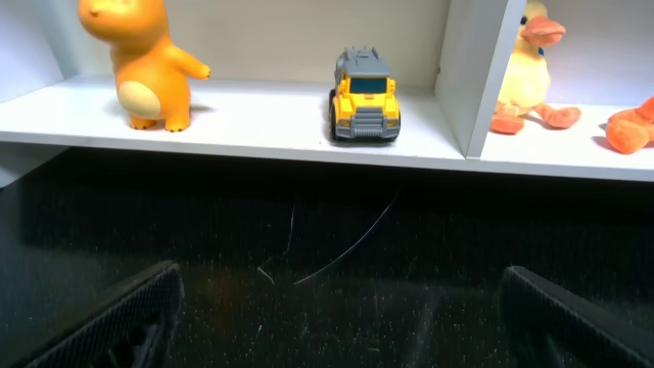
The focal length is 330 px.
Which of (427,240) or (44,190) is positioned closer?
(427,240)

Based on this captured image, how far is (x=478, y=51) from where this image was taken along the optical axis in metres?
0.272

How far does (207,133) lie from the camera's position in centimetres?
32.9

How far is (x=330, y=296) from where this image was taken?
11.01 inches

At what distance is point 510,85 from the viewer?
317mm

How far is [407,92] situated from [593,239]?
0.858 feet

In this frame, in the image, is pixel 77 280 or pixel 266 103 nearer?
pixel 77 280

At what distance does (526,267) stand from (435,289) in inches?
3.76

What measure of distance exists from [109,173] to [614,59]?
640mm

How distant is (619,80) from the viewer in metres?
0.388

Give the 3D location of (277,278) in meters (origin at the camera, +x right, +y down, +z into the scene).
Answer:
(-0.038, 0.084, 0.297)

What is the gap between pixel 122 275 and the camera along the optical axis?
299mm

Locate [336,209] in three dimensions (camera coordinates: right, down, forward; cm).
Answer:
(2.0, 2.8, 38.2)

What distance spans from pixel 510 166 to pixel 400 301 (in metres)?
0.152

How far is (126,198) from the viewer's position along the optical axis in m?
0.398

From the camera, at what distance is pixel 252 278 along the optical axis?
0.295 meters

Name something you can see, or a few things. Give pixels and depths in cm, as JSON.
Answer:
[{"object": "white shelf", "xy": [267, 138], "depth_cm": 32.0}]

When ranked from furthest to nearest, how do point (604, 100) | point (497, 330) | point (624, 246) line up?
point (604, 100) > point (624, 246) > point (497, 330)
